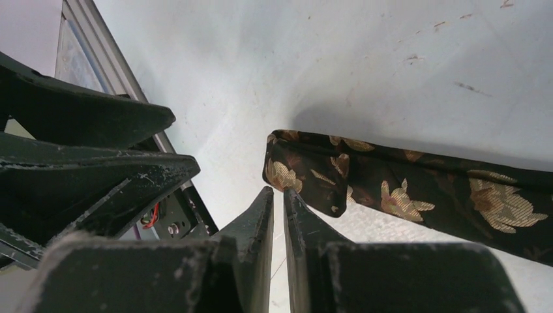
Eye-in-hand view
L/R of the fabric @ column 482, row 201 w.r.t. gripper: right
